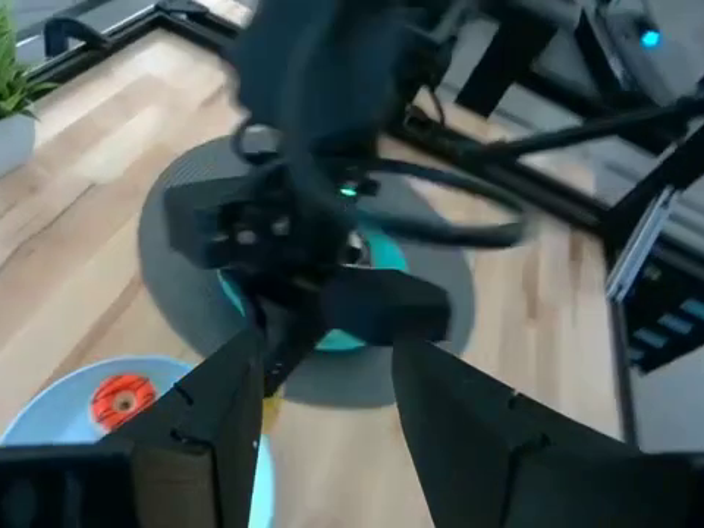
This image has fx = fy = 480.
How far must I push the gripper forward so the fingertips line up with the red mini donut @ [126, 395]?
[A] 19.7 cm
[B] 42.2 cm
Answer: [A] 19.7 cm
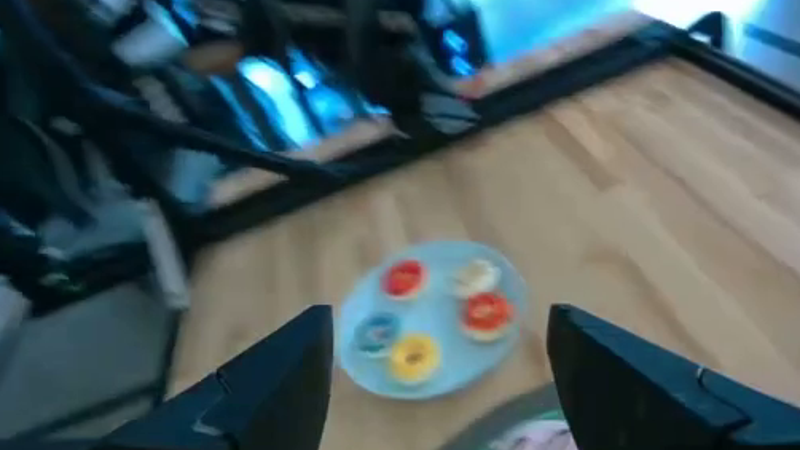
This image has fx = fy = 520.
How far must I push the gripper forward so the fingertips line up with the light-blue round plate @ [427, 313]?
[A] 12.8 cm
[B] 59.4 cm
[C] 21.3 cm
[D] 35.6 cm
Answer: [D] 35.6 cm
